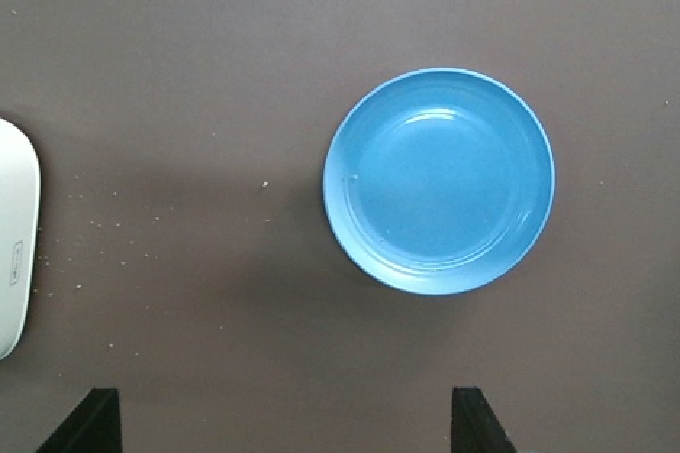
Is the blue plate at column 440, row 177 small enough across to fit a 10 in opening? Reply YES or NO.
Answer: YES.
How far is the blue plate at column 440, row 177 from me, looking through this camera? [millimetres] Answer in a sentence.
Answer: Seen from the camera, the blue plate at column 440, row 177 lies at a depth of 497 mm.
